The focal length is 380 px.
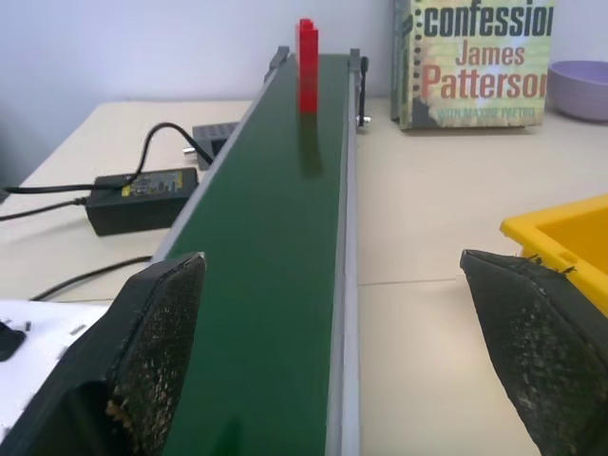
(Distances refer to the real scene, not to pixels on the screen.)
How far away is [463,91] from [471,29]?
71 mm

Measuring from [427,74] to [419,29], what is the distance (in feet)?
0.17

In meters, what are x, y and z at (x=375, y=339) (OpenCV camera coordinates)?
(0.045, 0.068, 0.231)

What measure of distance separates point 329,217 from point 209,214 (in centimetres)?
6.7

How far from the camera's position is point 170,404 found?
7.5 centimetres

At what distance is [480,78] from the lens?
45.4 cm

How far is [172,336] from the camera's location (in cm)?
7.7

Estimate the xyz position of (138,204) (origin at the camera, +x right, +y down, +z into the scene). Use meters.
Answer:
(-0.135, -0.020, 0.310)

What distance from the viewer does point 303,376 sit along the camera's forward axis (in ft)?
0.44

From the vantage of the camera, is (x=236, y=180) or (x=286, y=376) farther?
(x=236, y=180)

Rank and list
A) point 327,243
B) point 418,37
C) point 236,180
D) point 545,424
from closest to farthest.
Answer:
point 545,424
point 327,243
point 236,180
point 418,37

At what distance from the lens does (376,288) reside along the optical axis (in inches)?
10.49

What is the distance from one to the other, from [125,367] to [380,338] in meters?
0.20

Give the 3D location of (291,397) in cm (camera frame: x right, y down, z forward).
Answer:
(-0.4, 5.7, 12.6)

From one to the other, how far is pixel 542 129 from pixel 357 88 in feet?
0.88

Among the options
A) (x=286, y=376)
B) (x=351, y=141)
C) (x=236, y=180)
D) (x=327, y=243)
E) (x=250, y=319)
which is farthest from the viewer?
(x=351, y=141)

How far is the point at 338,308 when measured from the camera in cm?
15.8

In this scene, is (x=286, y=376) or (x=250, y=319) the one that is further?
(x=250, y=319)

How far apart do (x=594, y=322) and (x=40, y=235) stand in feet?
1.25

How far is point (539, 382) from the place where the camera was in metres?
0.07

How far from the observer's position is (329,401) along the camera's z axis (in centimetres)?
12.4

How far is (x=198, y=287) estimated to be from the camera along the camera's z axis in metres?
0.10

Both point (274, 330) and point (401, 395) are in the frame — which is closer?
point (274, 330)
